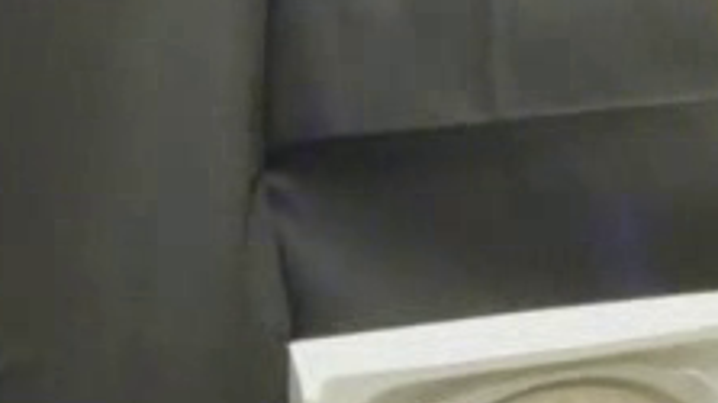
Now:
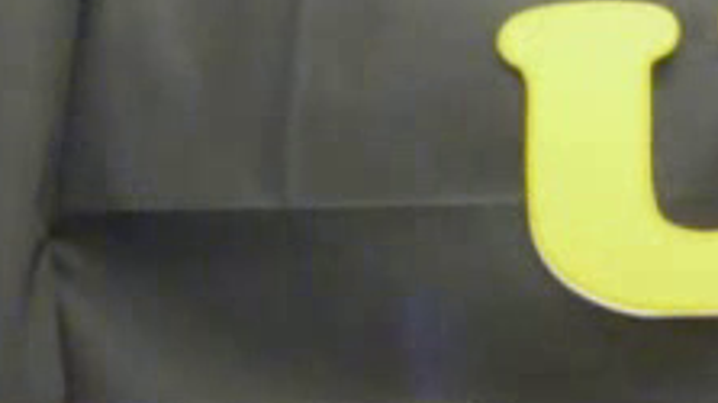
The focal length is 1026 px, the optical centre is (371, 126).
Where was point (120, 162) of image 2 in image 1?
[329, 89]
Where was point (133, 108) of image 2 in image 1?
[336, 34]
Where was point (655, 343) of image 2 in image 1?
out of view
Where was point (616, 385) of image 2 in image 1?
out of view
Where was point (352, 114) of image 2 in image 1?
[556, 27]
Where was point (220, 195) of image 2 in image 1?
[432, 116]
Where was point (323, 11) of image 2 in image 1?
out of view
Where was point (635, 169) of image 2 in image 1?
out of view
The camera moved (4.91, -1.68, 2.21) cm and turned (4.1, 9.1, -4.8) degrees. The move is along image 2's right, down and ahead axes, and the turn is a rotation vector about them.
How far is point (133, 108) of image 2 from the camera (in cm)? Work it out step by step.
Match in image 1: (336, 34)
Lens distortion: too large to triangulate
Depth: about 117.2 cm
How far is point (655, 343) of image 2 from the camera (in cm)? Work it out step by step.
Match in image 1: out of view, so can't triangulate
Depth: about 87.5 cm
